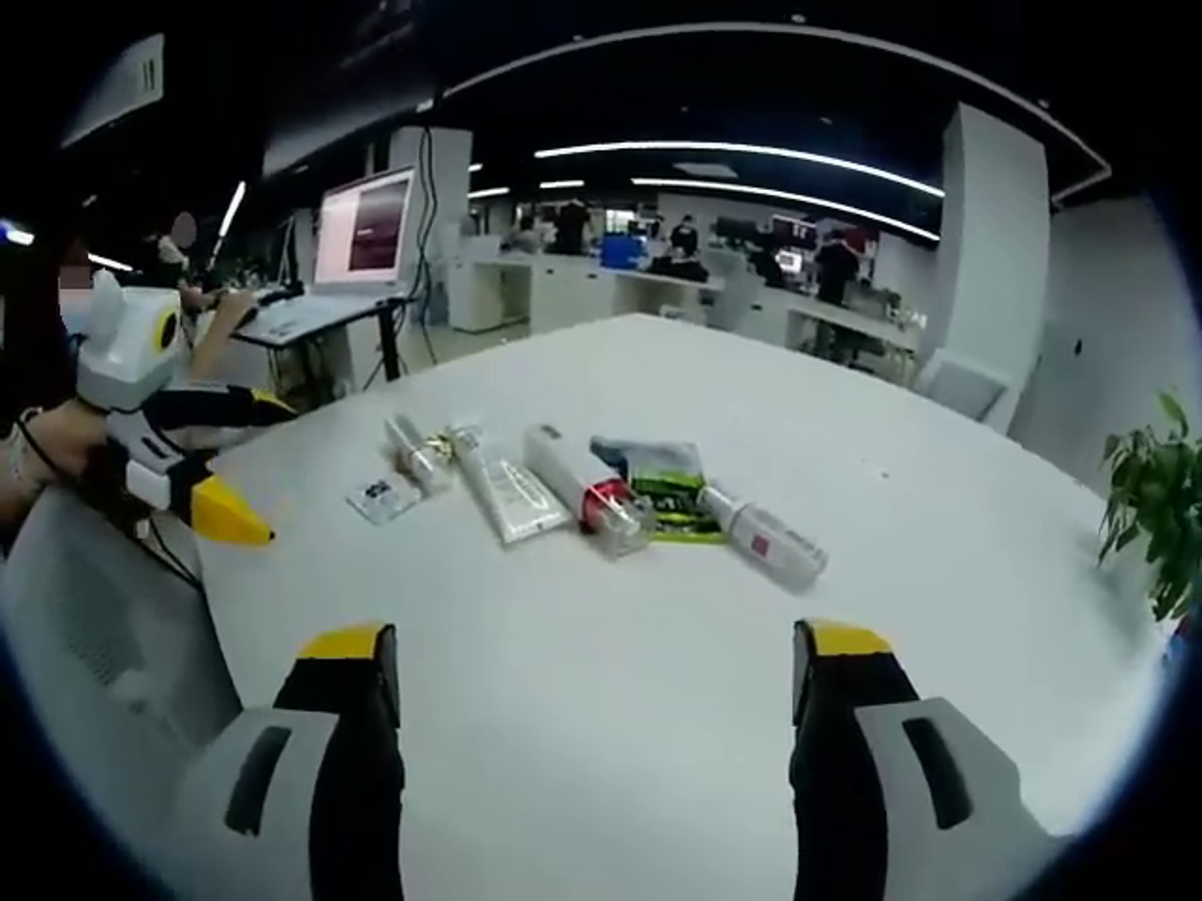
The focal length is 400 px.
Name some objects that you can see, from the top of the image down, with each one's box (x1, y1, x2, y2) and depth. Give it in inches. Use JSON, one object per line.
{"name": "computer monitor", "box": [314, 169, 415, 285], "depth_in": 22.8}
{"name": "computer monitor", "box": [772, 214, 817, 250], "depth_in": 150.7}
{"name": "computer monitor", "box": [714, 216, 761, 244], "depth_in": 163.2}
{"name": "white desk", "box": [449, 253, 725, 334], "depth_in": 108.2}
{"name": "white desk", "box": [736, 287, 920, 353], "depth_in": 77.6}
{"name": "white desk", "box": [233, 291, 400, 392], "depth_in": 18.3}
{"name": "small clear bottle", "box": [385, 415, 451, 496], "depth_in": 13.9}
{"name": "white tube", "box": [449, 424, 573, 544], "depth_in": 12.7}
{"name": "white tube", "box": [526, 424, 655, 557], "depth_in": 12.1}
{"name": "green snack packet", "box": [590, 437, 723, 542], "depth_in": 15.5}
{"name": "clear plastic bottle", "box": [701, 482, 828, 593], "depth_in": 10.5}

